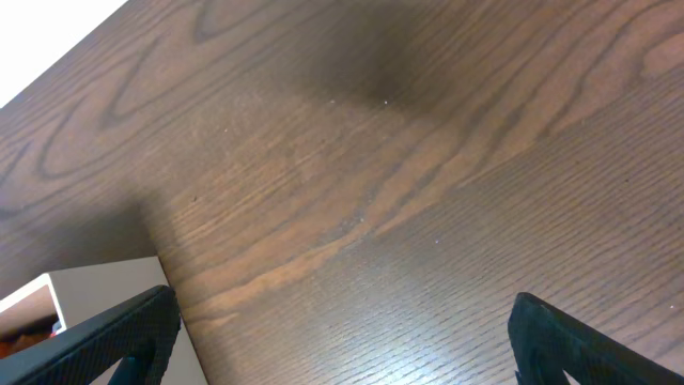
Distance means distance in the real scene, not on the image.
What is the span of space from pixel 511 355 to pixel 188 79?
36.8 cm

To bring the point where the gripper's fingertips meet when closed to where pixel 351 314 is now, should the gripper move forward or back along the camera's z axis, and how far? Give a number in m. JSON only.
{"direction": "forward", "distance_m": 0.186}

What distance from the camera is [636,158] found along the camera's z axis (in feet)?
0.78

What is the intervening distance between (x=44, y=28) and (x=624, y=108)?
21.25 inches

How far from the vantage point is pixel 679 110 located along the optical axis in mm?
232

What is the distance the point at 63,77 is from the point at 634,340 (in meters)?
0.58

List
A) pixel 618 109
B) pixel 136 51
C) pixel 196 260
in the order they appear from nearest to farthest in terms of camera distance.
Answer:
1. pixel 618 109
2. pixel 196 260
3. pixel 136 51

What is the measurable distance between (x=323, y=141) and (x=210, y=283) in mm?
166

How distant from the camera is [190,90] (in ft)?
1.11

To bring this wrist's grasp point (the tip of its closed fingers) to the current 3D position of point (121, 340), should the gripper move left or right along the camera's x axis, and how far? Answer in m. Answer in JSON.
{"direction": "left", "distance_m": 0.046}

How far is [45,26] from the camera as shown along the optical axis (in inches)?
14.33

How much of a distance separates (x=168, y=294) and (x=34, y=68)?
1.502ft

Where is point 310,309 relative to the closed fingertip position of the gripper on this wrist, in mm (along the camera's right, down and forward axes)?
(-24, 64, 195)

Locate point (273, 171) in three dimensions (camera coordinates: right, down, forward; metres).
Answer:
(-0.058, -0.017, 0.309)

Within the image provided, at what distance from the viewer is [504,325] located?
0.25 meters

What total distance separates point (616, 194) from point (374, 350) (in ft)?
0.68

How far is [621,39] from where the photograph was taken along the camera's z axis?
245 millimetres

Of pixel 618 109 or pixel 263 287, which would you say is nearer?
pixel 618 109

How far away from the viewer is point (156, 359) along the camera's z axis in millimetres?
86

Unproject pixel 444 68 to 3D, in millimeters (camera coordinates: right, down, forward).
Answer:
(84, -98, 276)

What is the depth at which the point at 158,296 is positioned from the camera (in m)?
0.09

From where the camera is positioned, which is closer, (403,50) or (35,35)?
(403,50)

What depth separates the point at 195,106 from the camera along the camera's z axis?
337mm

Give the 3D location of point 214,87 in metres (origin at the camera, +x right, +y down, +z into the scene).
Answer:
(-0.120, -0.100, 0.333)

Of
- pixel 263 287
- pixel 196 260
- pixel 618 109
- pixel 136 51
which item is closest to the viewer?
pixel 618 109

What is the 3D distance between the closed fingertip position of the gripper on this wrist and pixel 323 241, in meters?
0.20

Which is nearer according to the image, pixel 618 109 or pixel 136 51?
pixel 618 109
